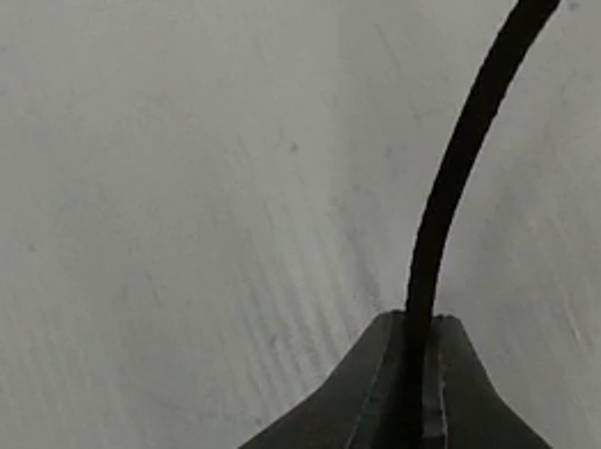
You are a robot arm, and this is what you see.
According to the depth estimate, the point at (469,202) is 6.2 in from the camera.
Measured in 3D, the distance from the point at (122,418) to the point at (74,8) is 3.1 in.
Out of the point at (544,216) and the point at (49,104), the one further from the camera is the point at (49,104).
